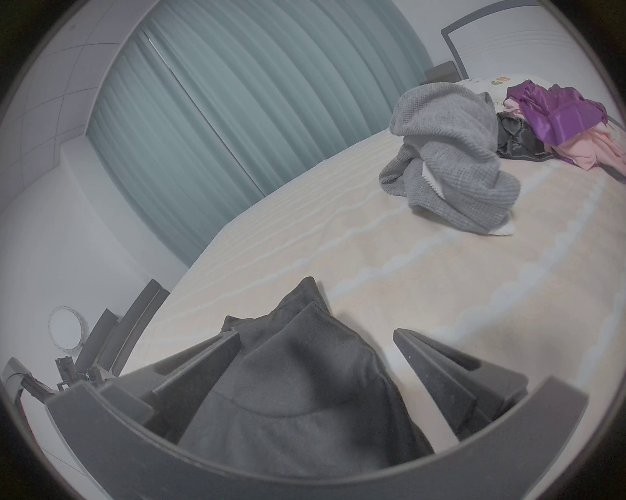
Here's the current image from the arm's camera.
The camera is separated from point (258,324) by 156 millimeters.
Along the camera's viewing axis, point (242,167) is 1247 millimeters out.
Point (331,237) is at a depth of 239 millimeters.
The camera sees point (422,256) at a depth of 132 millimeters.
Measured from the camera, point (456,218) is 118 millimeters away.
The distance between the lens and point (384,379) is 74 millimeters.
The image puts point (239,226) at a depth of 803 millimeters.
